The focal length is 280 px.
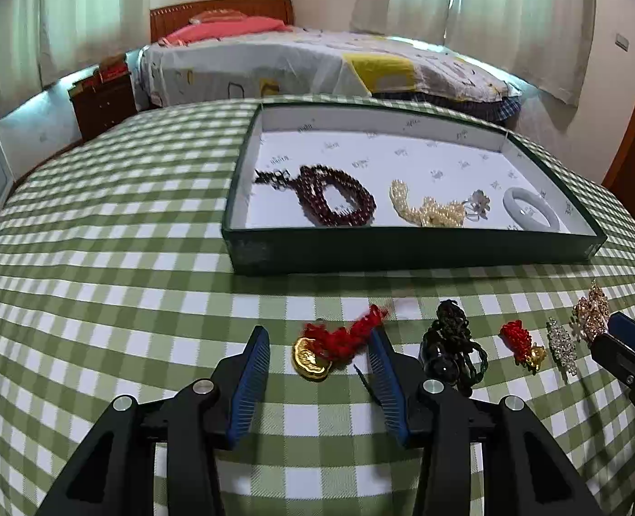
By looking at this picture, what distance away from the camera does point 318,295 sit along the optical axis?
0.480 feet

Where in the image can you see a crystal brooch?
(562, 344)

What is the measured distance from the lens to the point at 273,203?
0.637 ft

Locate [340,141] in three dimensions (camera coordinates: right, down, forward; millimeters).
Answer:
(23, -120, 270)

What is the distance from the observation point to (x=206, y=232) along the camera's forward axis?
0.574 feet

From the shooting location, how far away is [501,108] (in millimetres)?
1040

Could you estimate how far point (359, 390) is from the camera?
0.371ft

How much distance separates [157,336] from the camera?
0.123 metres

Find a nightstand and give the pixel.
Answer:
(104, 101)

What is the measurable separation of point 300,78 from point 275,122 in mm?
322

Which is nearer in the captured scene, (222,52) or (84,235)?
(84,235)

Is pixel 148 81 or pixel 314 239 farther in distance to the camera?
pixel 148 81

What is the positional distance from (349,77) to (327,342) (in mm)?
486

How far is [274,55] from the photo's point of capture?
0.518 metres

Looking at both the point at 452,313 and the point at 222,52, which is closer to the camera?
the point at 452,313

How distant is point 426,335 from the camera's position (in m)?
0.125

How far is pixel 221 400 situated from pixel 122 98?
2.090 m

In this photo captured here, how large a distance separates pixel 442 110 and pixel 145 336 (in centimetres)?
58.1

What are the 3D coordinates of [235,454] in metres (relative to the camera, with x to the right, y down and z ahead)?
(-0.034, 0.080, 0.090)

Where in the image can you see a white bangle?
(533, 208)

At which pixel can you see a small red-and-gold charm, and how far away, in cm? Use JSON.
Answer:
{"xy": [524, 346], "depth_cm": 11.7}

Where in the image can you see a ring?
[476, 205]

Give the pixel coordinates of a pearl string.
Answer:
(428, 210)
